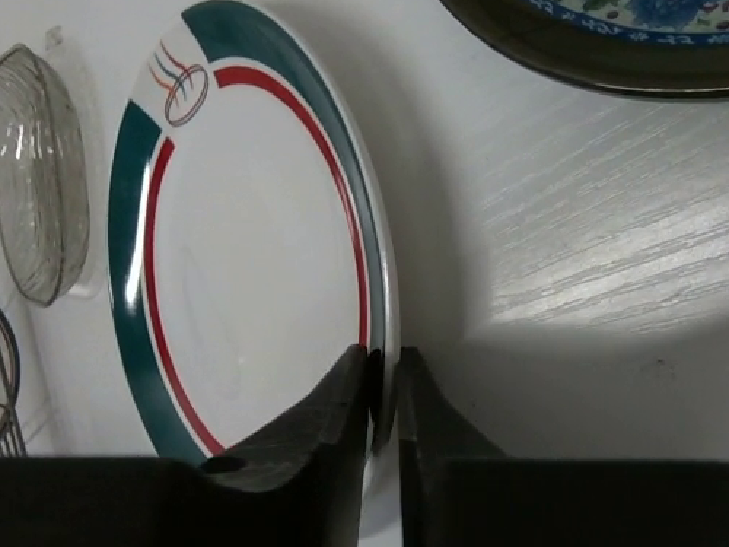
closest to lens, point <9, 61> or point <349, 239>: Point <349, 239>.
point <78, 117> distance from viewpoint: 32.1 centimeters.
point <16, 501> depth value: 3.3 centimeters.
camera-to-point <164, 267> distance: 23.9 centimeters.
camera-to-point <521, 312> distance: 12.3 centimeters.
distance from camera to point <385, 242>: 13.6 centimeters.
